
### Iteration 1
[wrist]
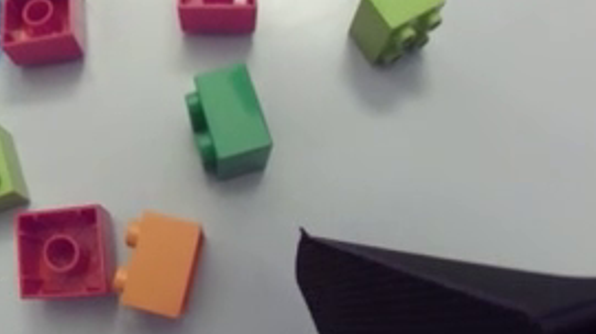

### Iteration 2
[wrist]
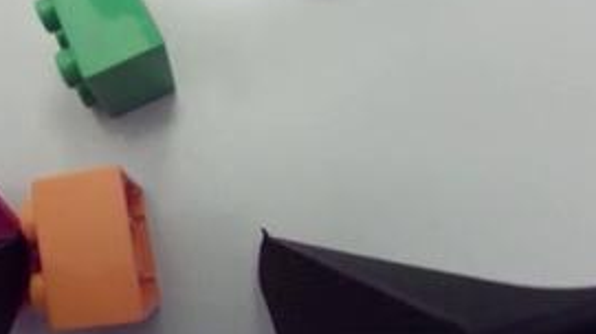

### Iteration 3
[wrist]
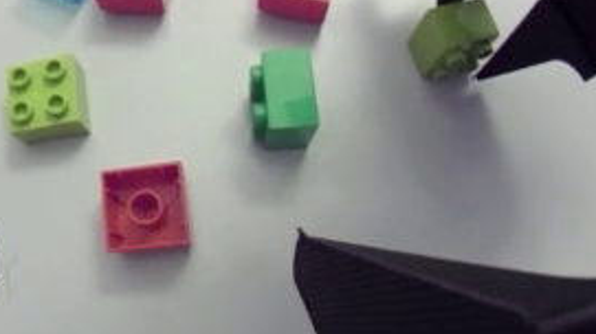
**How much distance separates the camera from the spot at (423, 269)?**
~7.8 cm

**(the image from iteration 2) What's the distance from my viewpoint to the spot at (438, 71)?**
~14.3 cm

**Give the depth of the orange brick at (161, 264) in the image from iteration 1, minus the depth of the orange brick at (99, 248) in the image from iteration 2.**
6.6 cm

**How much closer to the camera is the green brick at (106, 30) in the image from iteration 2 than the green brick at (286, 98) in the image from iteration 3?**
8.7 cm

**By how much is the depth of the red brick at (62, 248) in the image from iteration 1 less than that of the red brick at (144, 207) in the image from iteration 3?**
2.7 cm

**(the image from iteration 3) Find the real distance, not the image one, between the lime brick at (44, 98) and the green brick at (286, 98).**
~10.0 cm

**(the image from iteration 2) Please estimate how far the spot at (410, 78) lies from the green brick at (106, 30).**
~8.6 cm

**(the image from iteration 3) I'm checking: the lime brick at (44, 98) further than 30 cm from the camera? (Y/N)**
N

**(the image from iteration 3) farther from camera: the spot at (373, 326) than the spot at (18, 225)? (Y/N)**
N

